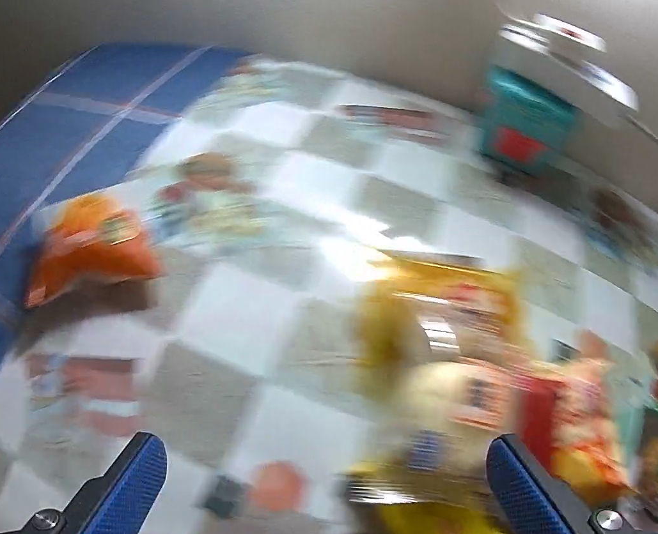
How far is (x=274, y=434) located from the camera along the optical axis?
205 mm

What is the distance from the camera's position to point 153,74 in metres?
0.393

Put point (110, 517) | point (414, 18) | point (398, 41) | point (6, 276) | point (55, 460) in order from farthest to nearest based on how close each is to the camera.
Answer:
point (398, 41)
point (414, 18)
point (6, 276)
point (55, 460)
point (110, 517)

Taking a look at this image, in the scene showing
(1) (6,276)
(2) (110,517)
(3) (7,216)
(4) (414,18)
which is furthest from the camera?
(4) (414,18)

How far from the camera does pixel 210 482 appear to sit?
18.6 cm

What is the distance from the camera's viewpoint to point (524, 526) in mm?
75

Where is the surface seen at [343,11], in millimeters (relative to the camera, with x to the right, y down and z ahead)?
(15, -268, 345)

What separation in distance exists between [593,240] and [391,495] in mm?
298

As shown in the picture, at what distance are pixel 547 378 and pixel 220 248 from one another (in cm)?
23.4

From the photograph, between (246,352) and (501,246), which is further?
(501,246)

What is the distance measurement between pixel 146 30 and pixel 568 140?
53.2cm

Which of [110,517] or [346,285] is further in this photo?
[346,285]

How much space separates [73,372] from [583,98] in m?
0.434

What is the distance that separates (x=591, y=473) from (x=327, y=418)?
16.3cm

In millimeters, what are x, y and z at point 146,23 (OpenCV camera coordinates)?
(-237, -338, 412)

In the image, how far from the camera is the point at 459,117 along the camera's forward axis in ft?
1.237

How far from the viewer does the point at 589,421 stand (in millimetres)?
185

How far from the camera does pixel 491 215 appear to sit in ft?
1.009

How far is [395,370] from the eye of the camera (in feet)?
0.757

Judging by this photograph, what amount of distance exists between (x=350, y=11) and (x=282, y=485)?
1.366 feet

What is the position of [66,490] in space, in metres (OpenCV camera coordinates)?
(-0.161, 0.129, 0.169)

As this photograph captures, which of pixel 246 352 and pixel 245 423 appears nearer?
pixel 245 423

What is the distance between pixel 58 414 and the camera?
0.194 meters
